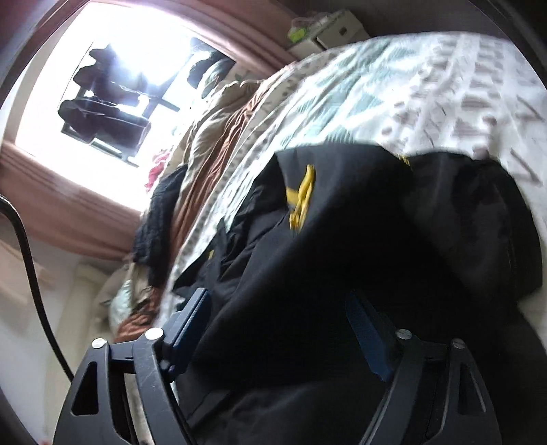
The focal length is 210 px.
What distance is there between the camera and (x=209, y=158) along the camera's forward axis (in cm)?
74.1

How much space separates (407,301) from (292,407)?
139 millimetres

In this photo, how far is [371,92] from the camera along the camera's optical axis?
0.25 metres

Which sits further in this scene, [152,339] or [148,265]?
[148,265]

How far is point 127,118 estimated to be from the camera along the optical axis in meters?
1.27

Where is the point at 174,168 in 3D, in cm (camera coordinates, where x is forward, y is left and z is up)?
(131.2, 71.6, 46.6)

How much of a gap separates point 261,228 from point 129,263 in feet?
4.86

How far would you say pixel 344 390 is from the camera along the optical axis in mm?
128

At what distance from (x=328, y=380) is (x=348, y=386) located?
0.02m

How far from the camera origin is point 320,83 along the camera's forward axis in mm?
375

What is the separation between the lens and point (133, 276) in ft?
3.39

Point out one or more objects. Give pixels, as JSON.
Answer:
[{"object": "yellow emblem", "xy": [301, 194]}, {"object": "black shirt", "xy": [342, 240]}]

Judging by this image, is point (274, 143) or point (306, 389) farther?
point (274, 143)

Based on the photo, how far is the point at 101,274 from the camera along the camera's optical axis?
1349 millimetres

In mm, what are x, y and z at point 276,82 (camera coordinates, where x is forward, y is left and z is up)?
(554, 1, 495)

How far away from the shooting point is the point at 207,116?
0.88 m

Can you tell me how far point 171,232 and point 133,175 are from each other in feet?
5.74

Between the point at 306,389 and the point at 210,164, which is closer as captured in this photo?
the point at 306,389
